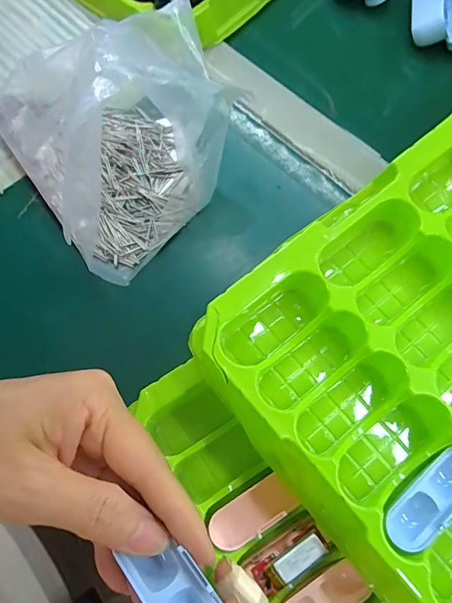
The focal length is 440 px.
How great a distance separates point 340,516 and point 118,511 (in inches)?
4.78

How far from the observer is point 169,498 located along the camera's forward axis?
0.535 ft

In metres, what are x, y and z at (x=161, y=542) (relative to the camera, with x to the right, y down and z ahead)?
(-0.025, 0.094, 0.164)

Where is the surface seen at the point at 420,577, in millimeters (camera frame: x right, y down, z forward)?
(92, 131, 203)

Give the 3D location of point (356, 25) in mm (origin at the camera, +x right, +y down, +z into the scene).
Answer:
(118, -251, 437)

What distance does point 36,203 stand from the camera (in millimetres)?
347

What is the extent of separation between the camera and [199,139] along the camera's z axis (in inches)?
13.15

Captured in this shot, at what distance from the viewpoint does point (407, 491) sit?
22.9 centimetres

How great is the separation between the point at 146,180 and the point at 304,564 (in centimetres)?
28.6

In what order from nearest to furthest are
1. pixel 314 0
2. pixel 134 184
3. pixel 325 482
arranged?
pixel 325 482 → pixel 134 184 → pixel 314 0

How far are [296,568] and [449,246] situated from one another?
0.20m

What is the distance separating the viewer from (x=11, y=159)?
14.24 inches

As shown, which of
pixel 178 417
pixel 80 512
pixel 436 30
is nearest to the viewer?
pixel 80 512

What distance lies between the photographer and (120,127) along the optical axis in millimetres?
368

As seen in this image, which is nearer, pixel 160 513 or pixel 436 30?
pixel 160 513

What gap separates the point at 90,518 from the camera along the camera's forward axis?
0.495 ft

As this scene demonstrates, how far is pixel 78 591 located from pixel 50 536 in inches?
1.66

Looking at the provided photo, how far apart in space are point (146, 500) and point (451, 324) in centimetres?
21.5

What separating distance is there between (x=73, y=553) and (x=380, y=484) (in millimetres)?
216

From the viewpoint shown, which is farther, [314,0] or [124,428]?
[314,0]

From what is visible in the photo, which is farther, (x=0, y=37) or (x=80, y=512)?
(x=0, y=37)

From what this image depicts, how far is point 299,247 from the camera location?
0.867 feet

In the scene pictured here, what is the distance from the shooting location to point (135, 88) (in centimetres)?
37.1
